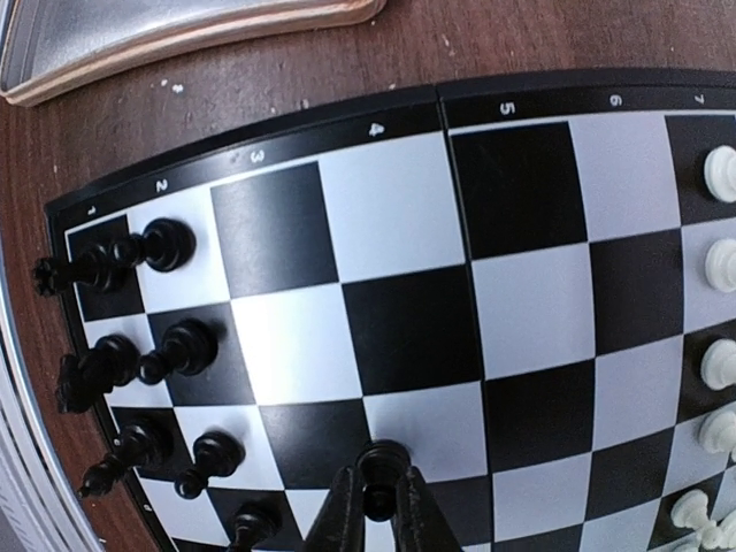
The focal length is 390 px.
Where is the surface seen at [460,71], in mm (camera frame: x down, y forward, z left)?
(-59, 102, -25)

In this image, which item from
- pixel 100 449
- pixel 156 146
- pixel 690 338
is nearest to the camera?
pixel 690 338

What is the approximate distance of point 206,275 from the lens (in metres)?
0.102

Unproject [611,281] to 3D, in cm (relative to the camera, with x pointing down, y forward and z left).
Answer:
(0.2, 9.0, -6.2)

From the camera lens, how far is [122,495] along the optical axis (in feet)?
0.472

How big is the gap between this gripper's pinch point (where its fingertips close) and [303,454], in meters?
0.027

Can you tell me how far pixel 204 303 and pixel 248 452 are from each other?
0.049 m

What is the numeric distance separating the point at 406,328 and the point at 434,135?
4.8 cm

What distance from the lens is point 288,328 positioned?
0.332ft

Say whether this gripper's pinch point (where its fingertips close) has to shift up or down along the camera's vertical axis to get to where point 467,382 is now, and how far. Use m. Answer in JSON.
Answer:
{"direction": "up", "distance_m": 0.026}

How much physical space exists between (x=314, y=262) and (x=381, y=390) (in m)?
0.038

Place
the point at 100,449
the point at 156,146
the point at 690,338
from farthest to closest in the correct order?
the point at 100,449 > the point at 156,146 > the point at 690,338

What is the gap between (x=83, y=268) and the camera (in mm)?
92

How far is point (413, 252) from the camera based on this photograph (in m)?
0.095

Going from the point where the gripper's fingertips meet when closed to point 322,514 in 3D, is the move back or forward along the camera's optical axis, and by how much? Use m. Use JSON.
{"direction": "back", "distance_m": 0.024}

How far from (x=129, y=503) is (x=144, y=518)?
1.39 inches

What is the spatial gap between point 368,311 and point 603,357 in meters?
0.066

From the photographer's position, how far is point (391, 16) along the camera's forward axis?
0.332ft

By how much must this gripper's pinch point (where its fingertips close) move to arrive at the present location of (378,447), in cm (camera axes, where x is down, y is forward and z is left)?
(-0.7, 0.7, 0.0)

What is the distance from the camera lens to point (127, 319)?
0.107 metres

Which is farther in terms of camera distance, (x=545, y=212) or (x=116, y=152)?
(x=116, y=152)

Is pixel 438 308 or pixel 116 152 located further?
pixel 116 152

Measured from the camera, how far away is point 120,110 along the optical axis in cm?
11.5

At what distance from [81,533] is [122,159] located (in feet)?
0.759

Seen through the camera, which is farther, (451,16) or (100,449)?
(100,449)

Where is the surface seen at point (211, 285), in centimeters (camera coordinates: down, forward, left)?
(0.3, 10.2, 4.5)

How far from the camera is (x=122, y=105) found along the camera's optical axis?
114 mm
